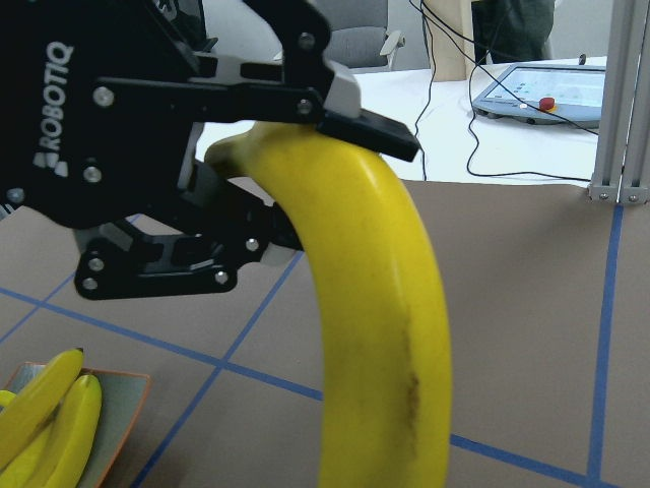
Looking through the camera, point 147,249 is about 184 mm away.
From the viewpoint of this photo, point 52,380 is 510 mm away.
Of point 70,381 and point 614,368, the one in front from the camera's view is point 614,368.
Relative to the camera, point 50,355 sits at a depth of 676 mm.
